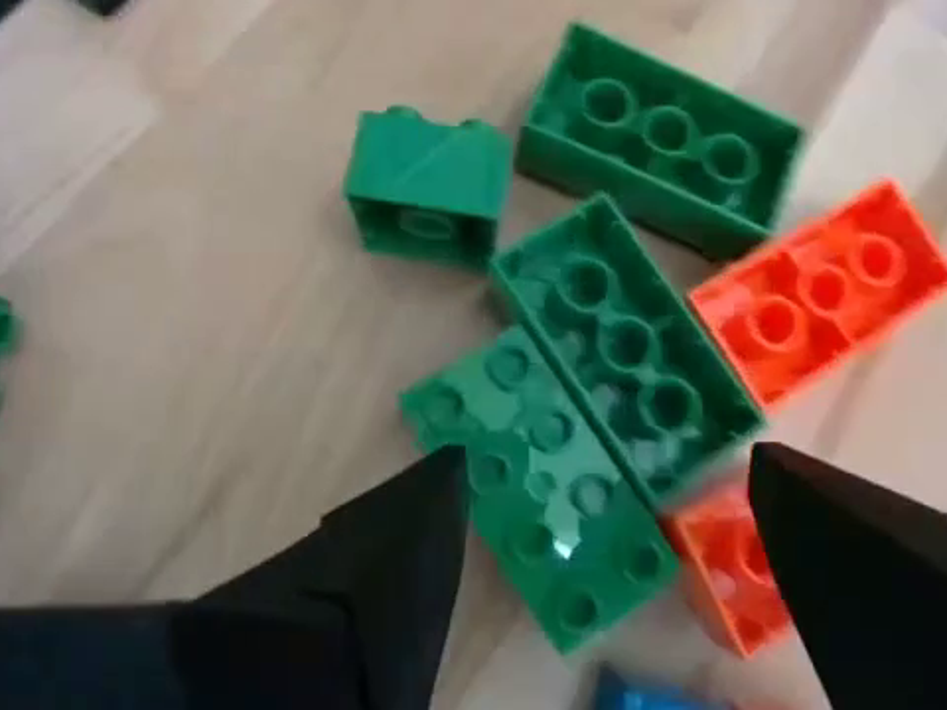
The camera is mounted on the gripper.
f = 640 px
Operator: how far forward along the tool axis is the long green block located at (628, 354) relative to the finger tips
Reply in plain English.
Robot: Estimated 1.5 inches.
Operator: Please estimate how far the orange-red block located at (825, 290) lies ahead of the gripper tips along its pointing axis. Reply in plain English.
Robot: 2.1 inches along the approach axis.
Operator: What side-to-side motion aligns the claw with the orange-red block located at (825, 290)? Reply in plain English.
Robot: Roughly 2.2 inches to the right.
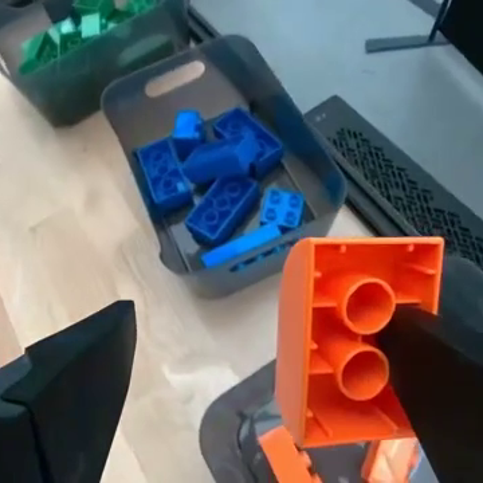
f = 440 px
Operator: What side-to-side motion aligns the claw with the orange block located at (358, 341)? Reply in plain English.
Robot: Roughly 0.9 inches to the right.
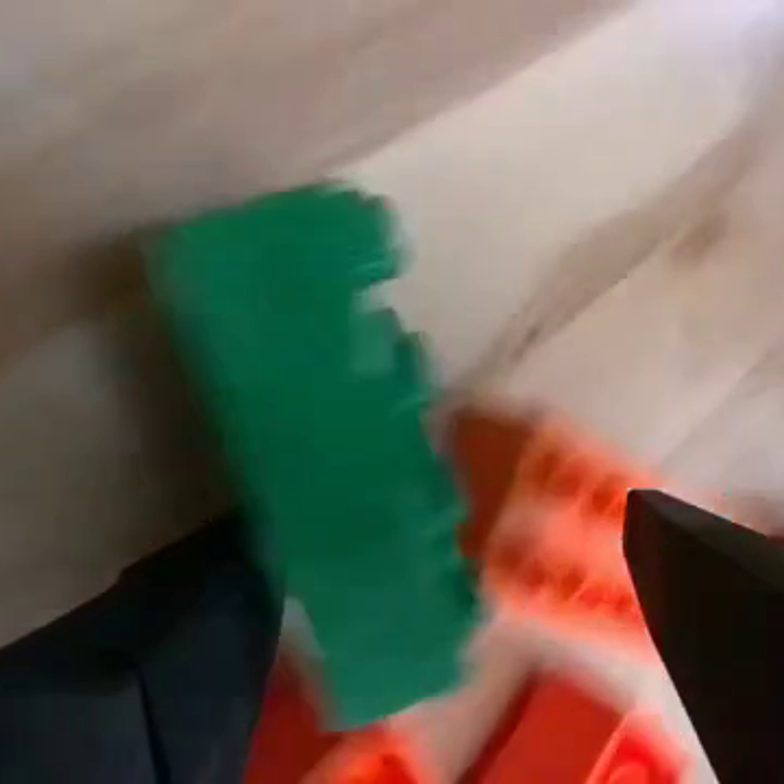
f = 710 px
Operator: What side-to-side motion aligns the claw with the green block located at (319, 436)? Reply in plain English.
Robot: Roughly 0.7 inches to the left.
